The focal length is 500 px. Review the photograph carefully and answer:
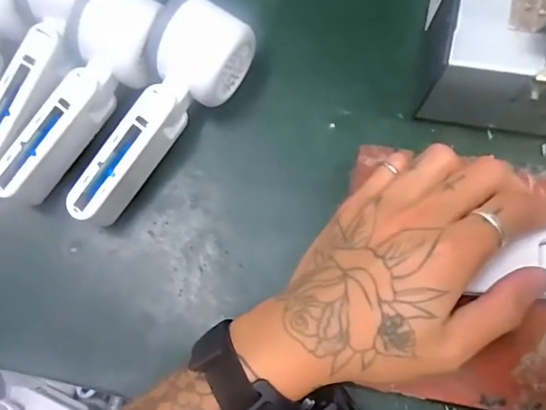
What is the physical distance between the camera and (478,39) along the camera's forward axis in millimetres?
286

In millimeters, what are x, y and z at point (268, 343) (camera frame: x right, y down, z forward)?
(-3, 72, 256)

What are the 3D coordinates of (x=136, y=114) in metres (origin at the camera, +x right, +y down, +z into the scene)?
(-0.089, -0.058, 0.323)

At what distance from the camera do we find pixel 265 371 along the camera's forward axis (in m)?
0.25

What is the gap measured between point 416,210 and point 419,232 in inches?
0.62

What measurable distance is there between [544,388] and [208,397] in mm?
185

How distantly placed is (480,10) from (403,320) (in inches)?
6.80

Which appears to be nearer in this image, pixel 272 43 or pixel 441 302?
pixel 441 302

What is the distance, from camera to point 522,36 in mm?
284

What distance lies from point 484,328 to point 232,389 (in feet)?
0.42

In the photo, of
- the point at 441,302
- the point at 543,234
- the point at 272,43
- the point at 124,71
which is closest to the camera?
the point at 441,302

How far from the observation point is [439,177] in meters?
0.27

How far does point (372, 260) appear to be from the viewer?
9.88 inches

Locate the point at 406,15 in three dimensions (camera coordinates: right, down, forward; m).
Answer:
(0.094, -0.133, 0.381)

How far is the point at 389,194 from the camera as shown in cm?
27.1

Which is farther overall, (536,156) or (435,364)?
(536,156)

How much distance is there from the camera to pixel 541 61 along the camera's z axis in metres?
0.28

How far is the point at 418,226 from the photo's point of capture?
25.4 centimetres

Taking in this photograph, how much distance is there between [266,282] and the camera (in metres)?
0.34

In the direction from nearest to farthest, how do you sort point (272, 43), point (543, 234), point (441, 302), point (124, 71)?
point (441, 302)
point (543, 234)
point (124, 71)
point (272, 43)

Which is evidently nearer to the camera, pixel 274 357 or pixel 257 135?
pixel 274 357

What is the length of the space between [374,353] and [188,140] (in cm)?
20.2

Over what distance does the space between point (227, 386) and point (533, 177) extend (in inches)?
8.40
